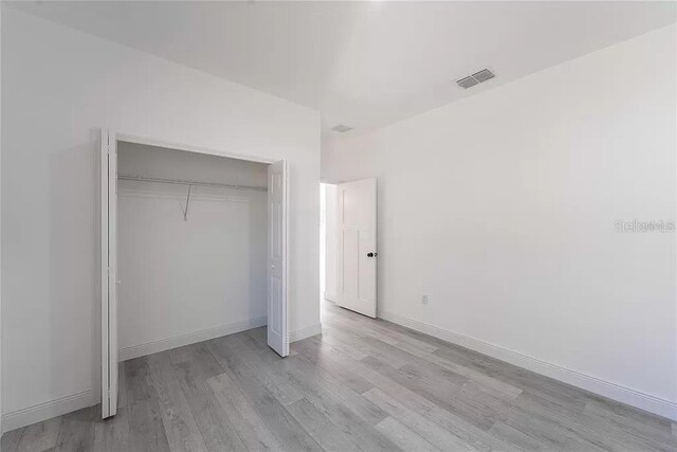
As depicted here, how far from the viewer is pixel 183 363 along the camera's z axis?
9.37 feet

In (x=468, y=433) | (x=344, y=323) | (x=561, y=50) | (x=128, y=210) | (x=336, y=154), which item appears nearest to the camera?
(x=468, y=433)

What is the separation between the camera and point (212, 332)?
3.46 meters

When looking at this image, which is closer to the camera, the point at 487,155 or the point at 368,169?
the point at 487,155

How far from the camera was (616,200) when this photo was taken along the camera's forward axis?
2.30 m

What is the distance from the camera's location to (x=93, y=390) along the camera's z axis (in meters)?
2.22

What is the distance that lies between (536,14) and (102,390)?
13.8 ft

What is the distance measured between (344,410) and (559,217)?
2556mm

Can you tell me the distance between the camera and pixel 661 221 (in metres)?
2.11

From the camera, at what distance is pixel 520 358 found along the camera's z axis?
2.82 m

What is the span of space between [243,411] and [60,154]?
2.43 metres

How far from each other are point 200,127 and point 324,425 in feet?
9.27

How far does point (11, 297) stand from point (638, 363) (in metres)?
4.75

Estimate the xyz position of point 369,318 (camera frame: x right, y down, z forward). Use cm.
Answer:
(48, 143, 430)

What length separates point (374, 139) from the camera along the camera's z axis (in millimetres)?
4395

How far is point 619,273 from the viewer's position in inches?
90.2

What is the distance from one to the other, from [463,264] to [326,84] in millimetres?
2573

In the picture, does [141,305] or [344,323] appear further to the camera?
[344,323]

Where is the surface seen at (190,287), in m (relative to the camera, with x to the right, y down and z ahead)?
(-1.78, 0.74, 3.34)

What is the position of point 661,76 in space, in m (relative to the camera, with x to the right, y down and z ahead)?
(2.48, -1.14, 2.12)

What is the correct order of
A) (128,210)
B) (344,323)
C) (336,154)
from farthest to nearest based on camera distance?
(336,154) → (344,323) → (128,210)

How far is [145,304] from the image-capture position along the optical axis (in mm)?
3041

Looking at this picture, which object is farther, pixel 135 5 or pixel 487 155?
pixel 487 155
